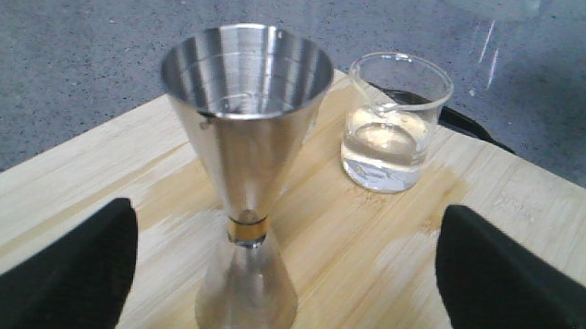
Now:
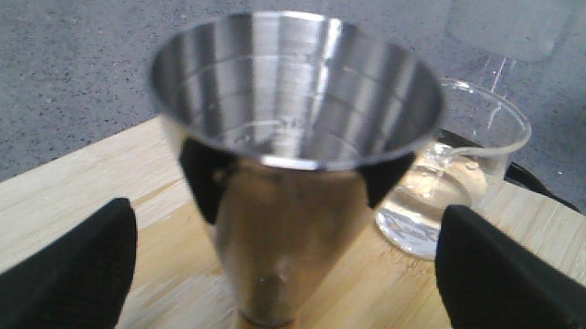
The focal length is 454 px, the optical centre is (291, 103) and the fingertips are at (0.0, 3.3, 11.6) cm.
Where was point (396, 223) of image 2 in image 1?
[361, 169]
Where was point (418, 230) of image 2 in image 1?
[377, 172]
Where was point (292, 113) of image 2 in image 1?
[253, 88]
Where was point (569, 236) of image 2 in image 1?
[501, 172]
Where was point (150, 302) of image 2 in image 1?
[171, 229]
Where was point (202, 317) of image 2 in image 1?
[210, 237]
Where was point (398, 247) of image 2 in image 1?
[361, 185]
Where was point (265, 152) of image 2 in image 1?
[233, 113]
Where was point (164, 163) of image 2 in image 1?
[174, 129]
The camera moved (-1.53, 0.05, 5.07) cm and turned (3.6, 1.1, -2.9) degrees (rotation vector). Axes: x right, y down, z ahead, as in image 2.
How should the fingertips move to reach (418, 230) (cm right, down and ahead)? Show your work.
Same point in image 1: (377, 172)
Lens distortion: small
Corrected for the turn = (377, 172) rotated by (-3.6, -1.1, 2.9) degrees = (365, 205)
Disparity in x = 365 − 418 = -53 px
Pixels from centre = 365 − 291 = 74 px
Depth = (focal length × move right − pixels from centre × move ahead) ÷ disparity = (454 × (-1.53) − 74 × 5.07) ÷ (-53) = (-694.62 − 375.18) ÷ (-53) = -1069.8 ÷ (-53) = 20.2 cm
Right of the camera = (x − centre x) × depth ÷ focal length = (418 − 291) × 20.2 ÷ 454 = 5.7 cm
Down from the camera = (y − centre y) × depth ÷ focal length = (230 − 103) × 20.2 ÷ 454 = 5.7 cm
From the fingertips = (right, down, depth) − fingertips = (5.7, 5.7, 20.2) − (0.0, 3.3, 11.6) = (5.7, 2.4, 8.6) cm
Between the fingers? no
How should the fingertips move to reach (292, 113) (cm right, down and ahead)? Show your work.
Same point in image 1: (253, 88)
Lens distortion: small
Corrected for the turn = (253, 88) rotated by (-3.6, -1.1, 2.9) degrees = (244, 114)
Disparity in x = 244 − 292 = -48 px
Pixels from centre = 244 − 291 = -47 px
Depth = (focal length × move right − pixels from centre × move ahead) ÷ disparity = (454 × (-1.53) − (-47) × 5.07) ÷ (-48) = (-694.62 − (-238.29)) ÷ (-48) = -456.33 ÷ (-48) = 9.5 cm
Right of the camera = (x − centre x) × depth ÷ focal length = (292 − 291) × 9.5 ÷ 454 = 0.0 cm
Down from the camera = (y − centre y) × depth ÷ focal length = (113 − 103) × 9.5 ÷ 454 = 0.2 cm
From the fingertips = (right, down, depth) − fingertips = (0.0, 0.2, 9.5) − (0.0, 3.3, 11.6) = (0.0, -3.1, -2.1) cm
Between the fingers? no
